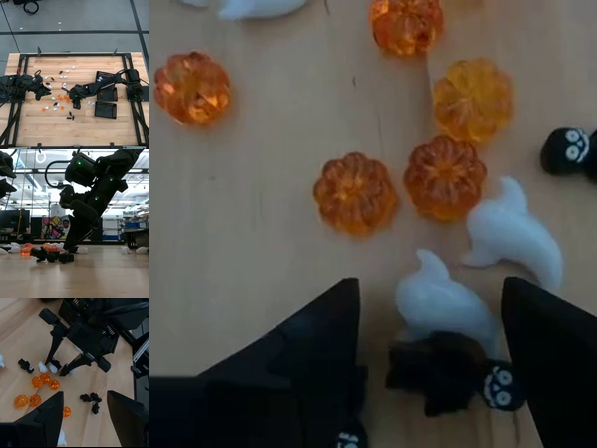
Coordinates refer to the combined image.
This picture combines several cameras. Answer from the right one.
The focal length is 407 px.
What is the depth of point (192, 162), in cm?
12.9
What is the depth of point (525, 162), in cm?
12.0
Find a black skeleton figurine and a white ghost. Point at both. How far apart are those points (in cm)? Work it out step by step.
Black skeleton figurine: at (449, 371), depth ≈ 10.2 cm
White ghost: at (443, 302), depth ≈ 10.5 cm
Offset in the image plane ≈ 1.7 cm
Depth offset = 10.5 - 10.2 = 0.3 cm
Straight-line distance = √(offset in the image plane² + depth offset²) = √(1.7² + 0.3²) = 1.7 cm
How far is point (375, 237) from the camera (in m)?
0.119
